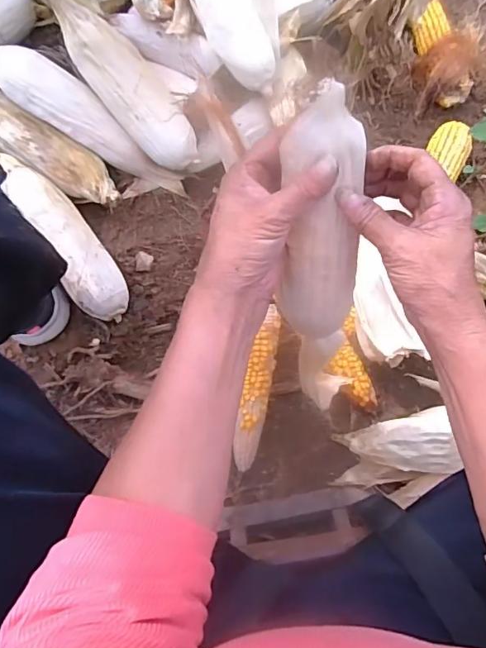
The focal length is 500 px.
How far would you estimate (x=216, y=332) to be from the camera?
1.075 feet

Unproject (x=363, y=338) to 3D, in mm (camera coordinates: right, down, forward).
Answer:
(157, 17, 638)

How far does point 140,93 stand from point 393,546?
56.7cm

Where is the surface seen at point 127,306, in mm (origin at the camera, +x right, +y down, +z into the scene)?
(-148, -26, 658)

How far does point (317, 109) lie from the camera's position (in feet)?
0.96

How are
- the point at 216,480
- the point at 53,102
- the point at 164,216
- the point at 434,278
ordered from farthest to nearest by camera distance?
the point at 164,216
the point at 53,102
the point at 216,480
the point at 434,278

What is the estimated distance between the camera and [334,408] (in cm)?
69.1

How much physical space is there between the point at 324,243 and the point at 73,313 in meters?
0.41

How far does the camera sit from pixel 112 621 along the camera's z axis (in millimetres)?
260

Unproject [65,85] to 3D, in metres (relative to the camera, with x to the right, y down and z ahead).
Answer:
(-0.223, -0.303, 0.616)

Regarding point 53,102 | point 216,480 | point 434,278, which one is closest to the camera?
point 434,278

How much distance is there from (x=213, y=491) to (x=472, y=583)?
0.649 ft

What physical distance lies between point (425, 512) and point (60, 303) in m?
0.47

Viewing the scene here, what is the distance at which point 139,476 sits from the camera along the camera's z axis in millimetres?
307

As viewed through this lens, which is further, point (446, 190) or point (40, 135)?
point (40, 135)

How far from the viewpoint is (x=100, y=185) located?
25.21 inches

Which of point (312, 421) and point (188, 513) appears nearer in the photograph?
point (188, 513)

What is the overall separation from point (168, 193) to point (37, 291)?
258mm

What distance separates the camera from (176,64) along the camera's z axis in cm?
65.0

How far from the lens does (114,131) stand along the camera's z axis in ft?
2.07

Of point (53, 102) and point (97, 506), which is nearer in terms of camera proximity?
point (97, 506)

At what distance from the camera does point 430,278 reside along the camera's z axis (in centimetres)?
29.6

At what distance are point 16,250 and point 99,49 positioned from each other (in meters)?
0.30
